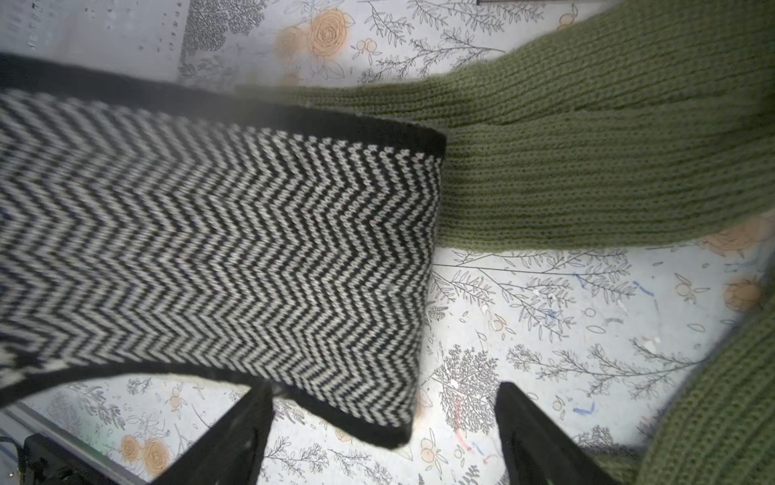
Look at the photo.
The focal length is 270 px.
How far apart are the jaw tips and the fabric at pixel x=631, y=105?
approx 22.9 cm
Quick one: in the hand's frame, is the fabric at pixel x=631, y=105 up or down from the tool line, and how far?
up by 8.4 cm
